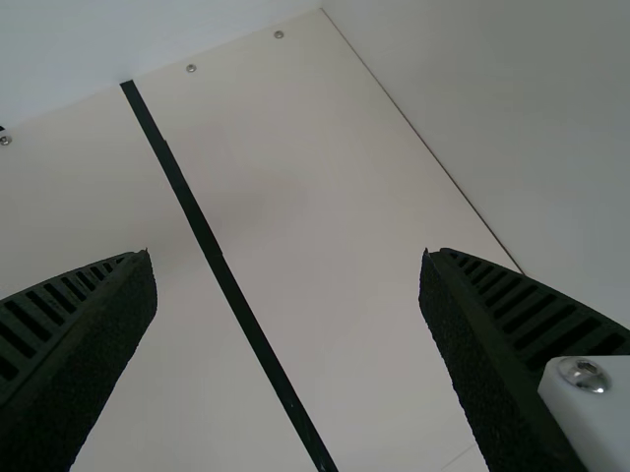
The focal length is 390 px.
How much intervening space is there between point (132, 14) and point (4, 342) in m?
0.508

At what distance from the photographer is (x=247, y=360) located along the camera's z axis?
41.6cm

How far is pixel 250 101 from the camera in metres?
0.532

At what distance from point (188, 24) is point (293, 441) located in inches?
20.66

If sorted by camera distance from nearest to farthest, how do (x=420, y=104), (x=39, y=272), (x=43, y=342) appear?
(x=43, y=342)
(x=39, y=272)
(x=420, y=104)

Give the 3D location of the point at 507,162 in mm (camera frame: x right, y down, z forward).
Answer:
(208, -79, 416)

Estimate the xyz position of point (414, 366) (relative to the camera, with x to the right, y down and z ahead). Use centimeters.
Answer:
(10.9, 14.4, 42.3)

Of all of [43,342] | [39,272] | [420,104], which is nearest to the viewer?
[43,342]

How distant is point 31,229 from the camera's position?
1.494 feet

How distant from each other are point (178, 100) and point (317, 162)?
0.211 metres

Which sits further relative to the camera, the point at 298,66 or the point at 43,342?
the point at 298,66

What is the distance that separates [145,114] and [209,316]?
28.9 centimetres

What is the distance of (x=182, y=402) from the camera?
0.398 metres

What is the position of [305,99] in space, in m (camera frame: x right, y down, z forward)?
(-0.014, -0.189, 0.538)

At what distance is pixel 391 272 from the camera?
458mm

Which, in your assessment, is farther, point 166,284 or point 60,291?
point 166,284

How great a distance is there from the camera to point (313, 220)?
0.476 metres

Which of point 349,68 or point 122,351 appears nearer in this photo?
point 122,351

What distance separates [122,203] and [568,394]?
0.501m

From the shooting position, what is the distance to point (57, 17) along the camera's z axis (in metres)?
0.422

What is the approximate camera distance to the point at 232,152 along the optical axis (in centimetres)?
50.3

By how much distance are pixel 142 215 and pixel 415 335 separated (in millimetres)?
352

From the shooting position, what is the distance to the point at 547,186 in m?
0.385
